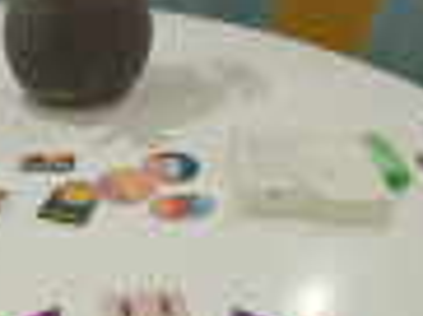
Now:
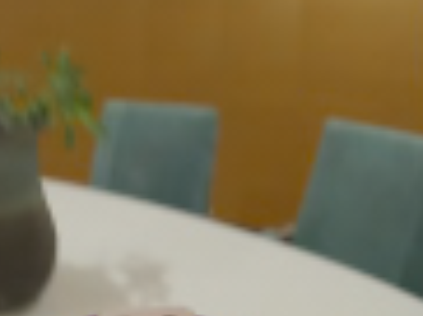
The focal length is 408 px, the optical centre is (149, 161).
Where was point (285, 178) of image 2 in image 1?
[330, 32]
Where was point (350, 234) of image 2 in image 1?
[415, 75]
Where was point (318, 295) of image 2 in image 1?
[412, 107]
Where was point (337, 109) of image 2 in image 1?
out of view
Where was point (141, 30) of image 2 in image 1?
out of view
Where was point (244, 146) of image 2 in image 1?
out of view
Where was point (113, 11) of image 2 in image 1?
out of view
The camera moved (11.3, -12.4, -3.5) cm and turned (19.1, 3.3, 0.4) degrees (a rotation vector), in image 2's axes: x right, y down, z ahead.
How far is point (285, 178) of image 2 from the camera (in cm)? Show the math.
Match in image 1: (330, 32)
Lens distortion: too large to triangulate
Depth ≈ 248.5 cm
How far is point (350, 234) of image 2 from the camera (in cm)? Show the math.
Match in image 1: (415, 75)
Lens distortion: too large to triangulate
Depth ≈ 102.9 cm
